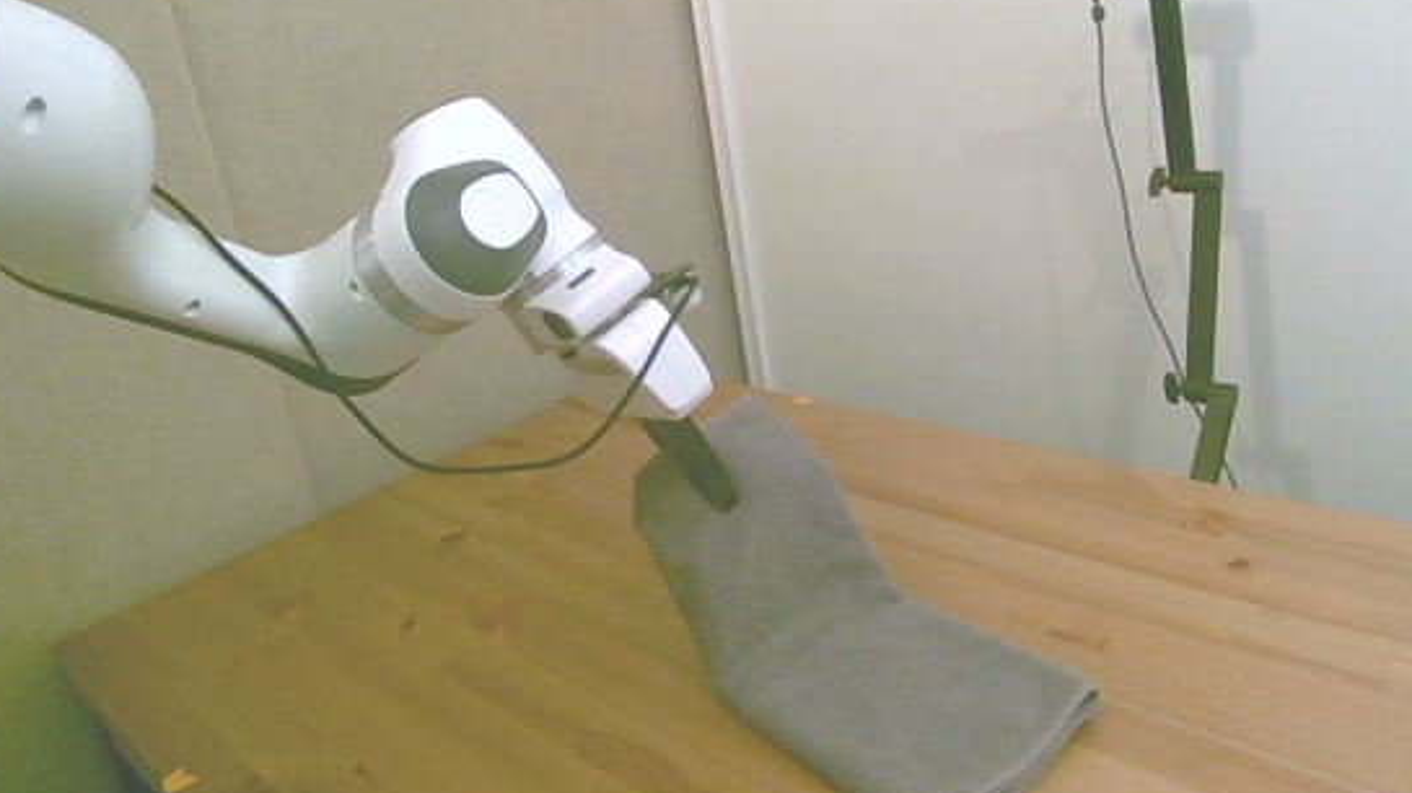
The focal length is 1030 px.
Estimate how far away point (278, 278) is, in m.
0.631
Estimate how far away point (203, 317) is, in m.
0.579
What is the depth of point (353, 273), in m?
0.608
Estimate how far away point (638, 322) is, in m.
0.661
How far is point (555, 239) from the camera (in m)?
0.691
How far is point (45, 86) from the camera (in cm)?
42.4
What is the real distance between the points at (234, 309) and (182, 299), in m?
0.031
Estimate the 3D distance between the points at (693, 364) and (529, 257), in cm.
12.4
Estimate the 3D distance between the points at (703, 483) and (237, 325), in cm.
32.7
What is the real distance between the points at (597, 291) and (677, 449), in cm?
14.8
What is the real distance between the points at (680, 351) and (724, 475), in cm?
14.3
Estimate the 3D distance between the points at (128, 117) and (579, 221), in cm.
29.9
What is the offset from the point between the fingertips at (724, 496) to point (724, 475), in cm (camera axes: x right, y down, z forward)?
0.1, -1.8, -1.0
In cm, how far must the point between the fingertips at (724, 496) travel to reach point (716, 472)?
2.5
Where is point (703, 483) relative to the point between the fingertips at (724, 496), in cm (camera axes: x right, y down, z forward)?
-1.4, -1.4, -1.9
